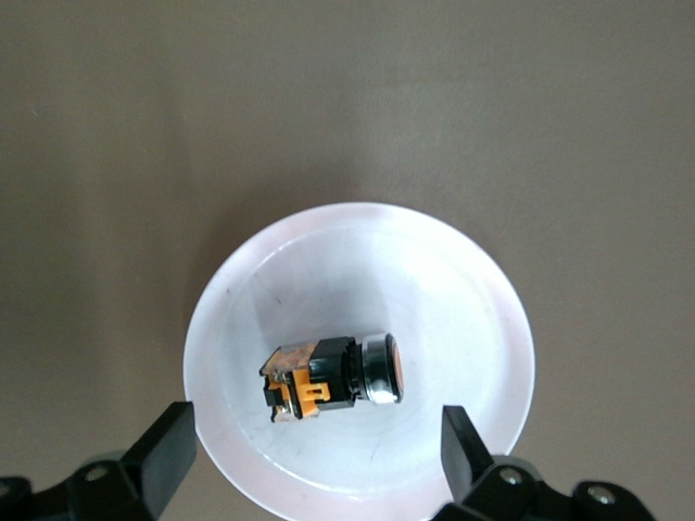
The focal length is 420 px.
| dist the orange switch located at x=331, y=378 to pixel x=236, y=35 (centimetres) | 17.8 |
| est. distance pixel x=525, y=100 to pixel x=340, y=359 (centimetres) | 16.3 |
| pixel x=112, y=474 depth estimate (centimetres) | 10.3 |
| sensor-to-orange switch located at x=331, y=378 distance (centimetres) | 20.0 |
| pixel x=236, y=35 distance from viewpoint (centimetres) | 21.2 |
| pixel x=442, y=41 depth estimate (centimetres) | 21.2 |
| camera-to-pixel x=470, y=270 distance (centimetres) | 22.0 |
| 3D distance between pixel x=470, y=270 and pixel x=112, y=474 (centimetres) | 17.6 |
